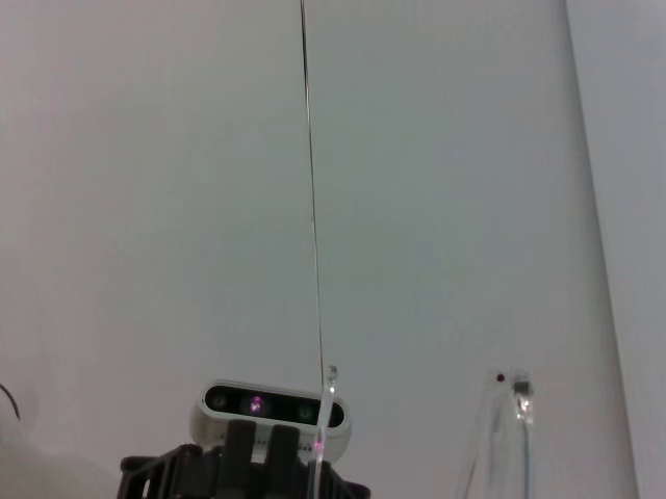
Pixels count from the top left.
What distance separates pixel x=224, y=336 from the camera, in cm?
74.6 cm.
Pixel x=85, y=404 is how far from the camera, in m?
0.717 m.
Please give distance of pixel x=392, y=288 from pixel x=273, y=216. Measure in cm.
17.2 cm.
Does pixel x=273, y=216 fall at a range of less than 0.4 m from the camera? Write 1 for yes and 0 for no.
0
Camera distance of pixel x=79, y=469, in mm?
406 mm.
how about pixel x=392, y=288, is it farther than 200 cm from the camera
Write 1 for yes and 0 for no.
0
